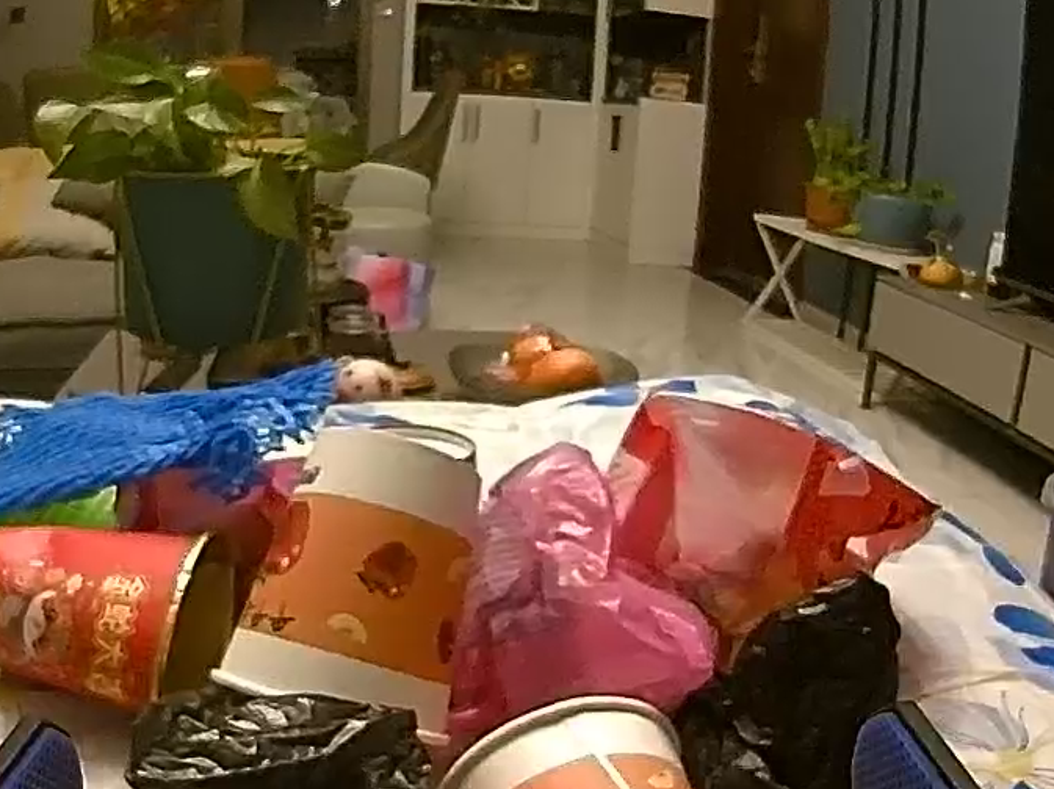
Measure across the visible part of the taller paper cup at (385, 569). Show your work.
Real size ≈ 5.5 cm
Edge pixels: (278, 538), (464, 593)
Apparent size = sqrt((464 - 278)^2 + (593 - 538)^2) = 194 px
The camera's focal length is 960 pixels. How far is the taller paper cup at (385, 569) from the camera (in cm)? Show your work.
Distance from the camera = focal length * real size / apparent size = 960 * 5.5 / 194 = 27.2 cm
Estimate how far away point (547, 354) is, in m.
1.095
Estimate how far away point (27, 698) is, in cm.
31.0
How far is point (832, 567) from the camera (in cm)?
28.8
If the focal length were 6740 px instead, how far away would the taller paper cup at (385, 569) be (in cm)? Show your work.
Distance from the camera = focal length * real size / apparent size = 6740 * 5.5 / 194 = 191.1 cm
